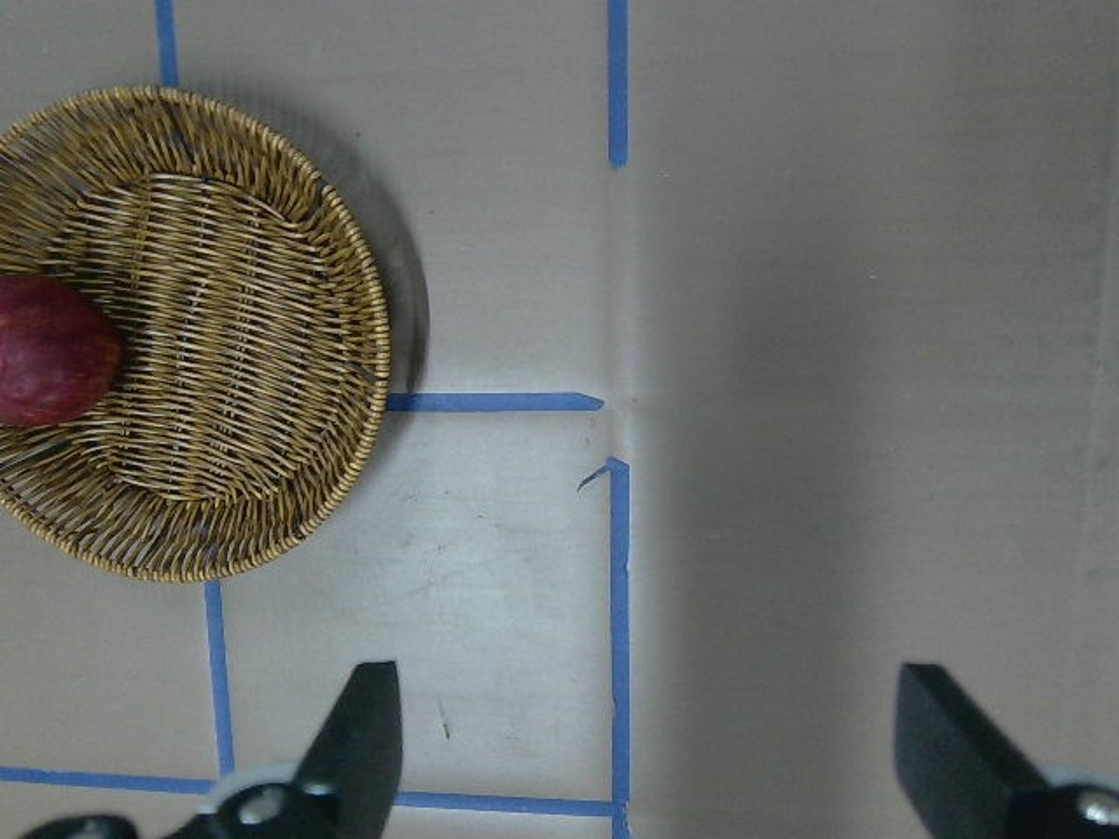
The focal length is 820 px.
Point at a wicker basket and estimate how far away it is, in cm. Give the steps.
Position in the image: (231, 270)
Endpoints: (194, 95), (194, 579)
Size in pixels = 579 - 95 = 484 px
Real size ~ 24.6 cm
Distance = focal length * real size / size in pixels = 820 * 24.6 / 484 = 41.7 cm
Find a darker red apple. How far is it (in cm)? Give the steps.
Position in the image: (60, 345)
Endpoints: (60, 280), (60, 422)
Size in pixels = 422 - 280 = 142 px
Real size ~ 7.0 cm
Distance = focal length * real size / size in pixels = 820 * 7.0 / 142 = 40.4 cm
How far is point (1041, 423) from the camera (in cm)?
41.5
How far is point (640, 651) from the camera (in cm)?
46.0
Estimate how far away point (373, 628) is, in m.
0.47
